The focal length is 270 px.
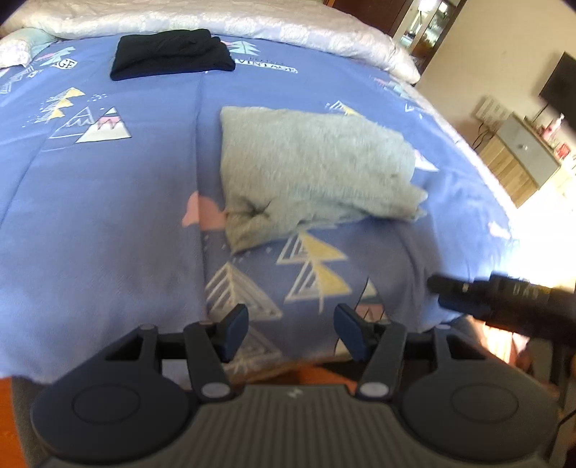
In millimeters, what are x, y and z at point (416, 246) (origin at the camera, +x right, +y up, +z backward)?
(151, 6, -315)

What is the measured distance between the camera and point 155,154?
0.275 metres

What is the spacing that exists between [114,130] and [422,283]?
439mm

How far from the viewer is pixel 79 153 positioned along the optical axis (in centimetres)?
23.9

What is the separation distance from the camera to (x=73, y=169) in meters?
0.225

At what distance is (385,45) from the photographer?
0.774 meters

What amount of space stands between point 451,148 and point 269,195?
0.627m

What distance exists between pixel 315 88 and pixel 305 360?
0.564m

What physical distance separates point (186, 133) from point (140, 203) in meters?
0.134

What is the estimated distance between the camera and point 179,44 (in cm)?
39.1

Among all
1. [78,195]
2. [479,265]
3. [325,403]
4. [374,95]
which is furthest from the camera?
[374,95]

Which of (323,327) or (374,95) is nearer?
(323,327)

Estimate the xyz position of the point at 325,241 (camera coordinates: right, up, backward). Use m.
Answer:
(0.029, 0.010, -0.275)

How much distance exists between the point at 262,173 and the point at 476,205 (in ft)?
1.548

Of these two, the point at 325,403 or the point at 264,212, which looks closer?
the point at 325,403

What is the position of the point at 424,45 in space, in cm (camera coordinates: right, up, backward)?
(136.7, 220.2, -200.6)

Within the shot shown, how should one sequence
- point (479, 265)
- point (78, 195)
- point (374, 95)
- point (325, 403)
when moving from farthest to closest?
point (374, 95), point (479, 265), point (78, 195), point (325, 403)

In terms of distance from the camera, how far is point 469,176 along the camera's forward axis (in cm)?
55.0

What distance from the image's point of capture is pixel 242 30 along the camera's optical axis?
0.632 meters

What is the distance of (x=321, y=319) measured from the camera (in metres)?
0.229

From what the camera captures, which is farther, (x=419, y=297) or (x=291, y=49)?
(x=291, y=49)

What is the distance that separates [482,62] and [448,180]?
155.3cm

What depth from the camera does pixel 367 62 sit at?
32.16 inches
